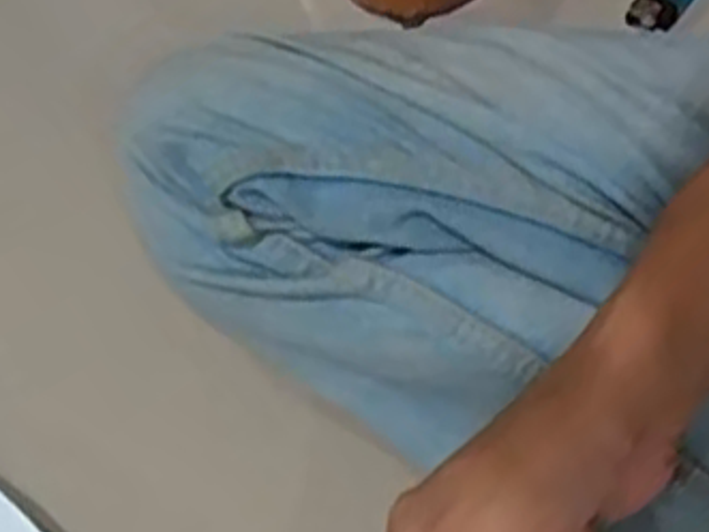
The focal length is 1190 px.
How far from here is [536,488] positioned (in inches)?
14.35

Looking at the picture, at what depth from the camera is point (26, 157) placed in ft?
2.086

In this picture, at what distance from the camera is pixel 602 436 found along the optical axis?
0.367 m

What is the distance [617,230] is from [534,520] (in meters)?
0.119

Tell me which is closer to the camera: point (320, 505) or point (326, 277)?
point (326, 277)

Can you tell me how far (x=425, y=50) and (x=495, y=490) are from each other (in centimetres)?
18.0

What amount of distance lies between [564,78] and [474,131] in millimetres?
45

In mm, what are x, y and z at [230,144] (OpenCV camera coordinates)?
(-45, -45, 449)

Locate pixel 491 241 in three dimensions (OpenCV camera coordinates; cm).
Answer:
(5.0, -0.9, 43.2)

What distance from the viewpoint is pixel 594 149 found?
17.17 inches

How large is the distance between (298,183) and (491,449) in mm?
124

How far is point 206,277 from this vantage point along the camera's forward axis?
0.462 metres

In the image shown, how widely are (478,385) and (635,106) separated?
0.396ft

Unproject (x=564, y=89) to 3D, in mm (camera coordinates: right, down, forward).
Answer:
(80, -68, 448)

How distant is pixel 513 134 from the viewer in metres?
0.438

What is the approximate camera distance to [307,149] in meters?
0.443

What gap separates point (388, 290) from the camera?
42.9 cm

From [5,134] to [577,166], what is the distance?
13.23 inches

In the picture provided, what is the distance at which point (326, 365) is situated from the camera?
47.2 cm
